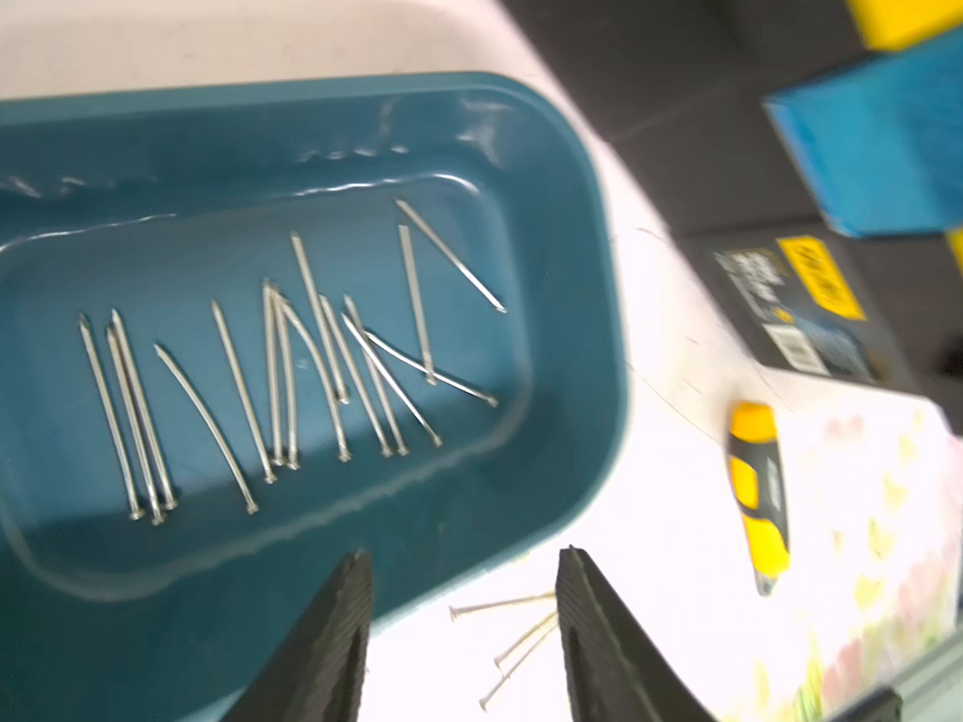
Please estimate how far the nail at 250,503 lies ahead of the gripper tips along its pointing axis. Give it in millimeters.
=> 69 mm
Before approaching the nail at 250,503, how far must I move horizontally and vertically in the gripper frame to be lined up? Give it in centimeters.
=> Left by 9.0 cm, down by 5.4 cm
